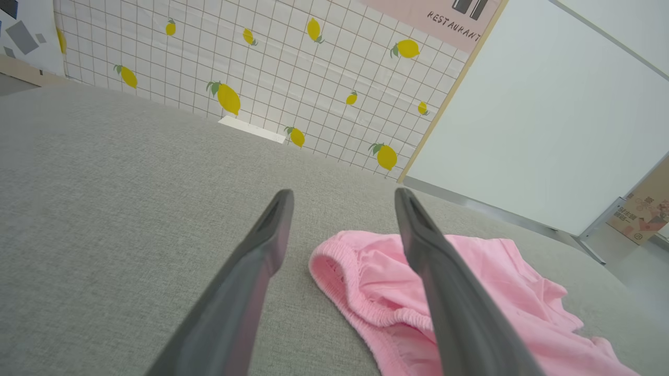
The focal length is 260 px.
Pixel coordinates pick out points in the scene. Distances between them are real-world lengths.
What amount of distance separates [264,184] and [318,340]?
173 mm

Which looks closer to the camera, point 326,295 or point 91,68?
point 326,295

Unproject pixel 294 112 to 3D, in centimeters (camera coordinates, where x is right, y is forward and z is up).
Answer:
(-13.5, 86.3, 22.3)

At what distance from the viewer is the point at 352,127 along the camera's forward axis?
2.890ft

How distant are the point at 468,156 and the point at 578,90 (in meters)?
0.454

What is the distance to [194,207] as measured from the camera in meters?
0.230

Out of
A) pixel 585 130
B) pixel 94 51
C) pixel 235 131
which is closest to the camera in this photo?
pixel 235 131

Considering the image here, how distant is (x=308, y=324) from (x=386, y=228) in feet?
0.504

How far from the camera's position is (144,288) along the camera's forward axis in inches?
6.38

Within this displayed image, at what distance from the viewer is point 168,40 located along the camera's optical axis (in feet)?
2.499

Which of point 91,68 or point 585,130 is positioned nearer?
point 91,68

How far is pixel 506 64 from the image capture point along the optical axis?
0.889 meters

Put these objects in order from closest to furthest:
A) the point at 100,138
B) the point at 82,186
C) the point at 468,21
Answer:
the point at 82,186
the point at 100,138
the point at 468,21

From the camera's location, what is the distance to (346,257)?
0.629 ft

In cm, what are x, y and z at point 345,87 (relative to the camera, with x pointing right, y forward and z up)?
(3.6, 81.5, 28.8)

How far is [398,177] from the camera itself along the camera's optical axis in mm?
965

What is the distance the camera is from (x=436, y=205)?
16.60 inches

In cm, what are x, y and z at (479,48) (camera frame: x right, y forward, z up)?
(43.2, 74.5, 38.3)

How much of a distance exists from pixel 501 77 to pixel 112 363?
1171mm

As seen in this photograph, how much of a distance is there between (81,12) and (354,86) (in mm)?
870

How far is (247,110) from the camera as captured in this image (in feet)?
2.847

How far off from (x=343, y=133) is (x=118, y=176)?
72.1cm

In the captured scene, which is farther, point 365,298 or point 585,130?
point 585,130
